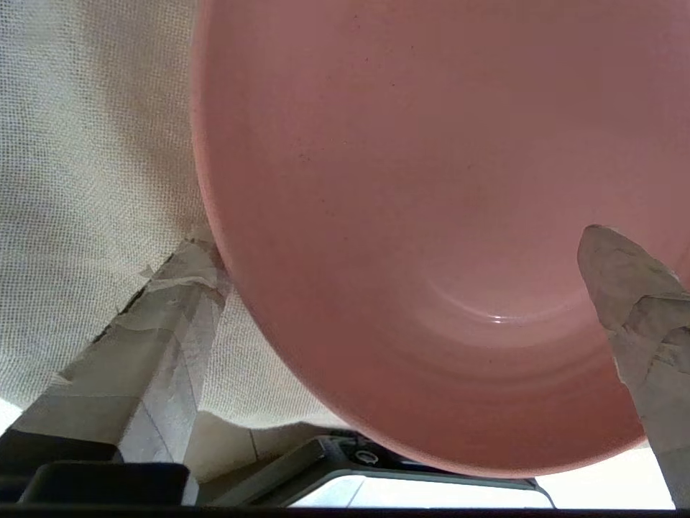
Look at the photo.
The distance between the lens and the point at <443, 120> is 14.6 centimeters.
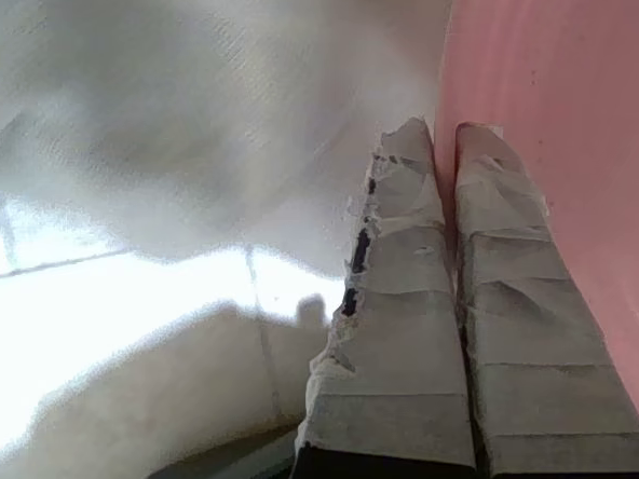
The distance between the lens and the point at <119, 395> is 62.4 centimeters.
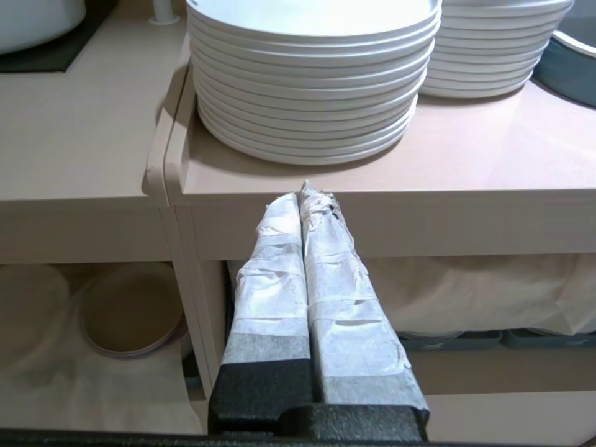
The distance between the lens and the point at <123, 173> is 36.8 centimeters.
